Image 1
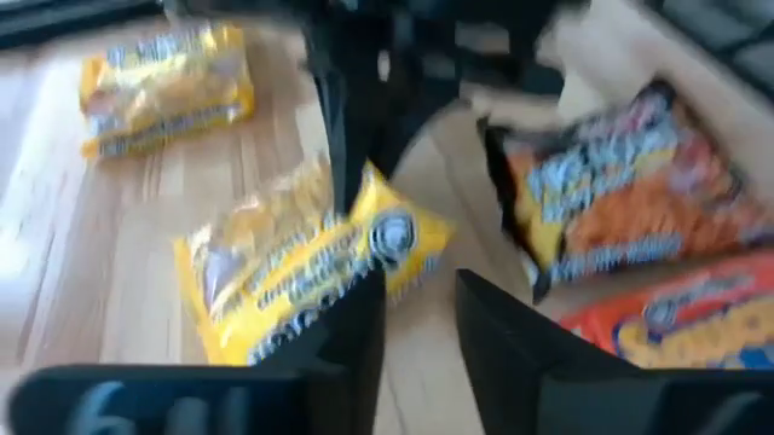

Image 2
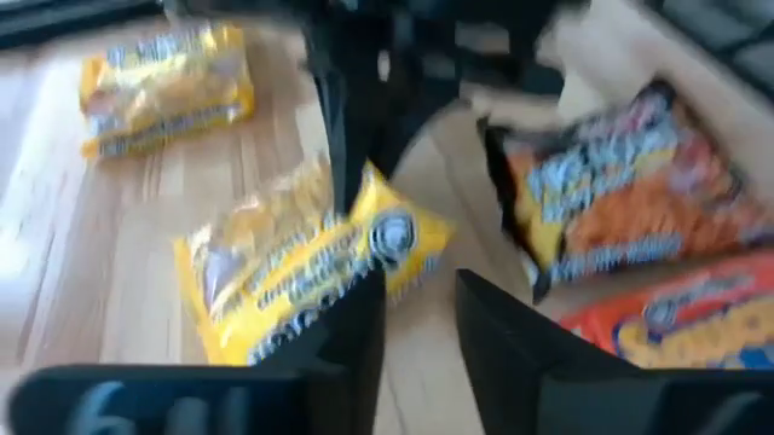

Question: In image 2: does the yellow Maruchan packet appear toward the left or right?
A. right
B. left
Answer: B

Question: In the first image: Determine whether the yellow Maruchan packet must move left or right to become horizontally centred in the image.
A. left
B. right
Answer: B

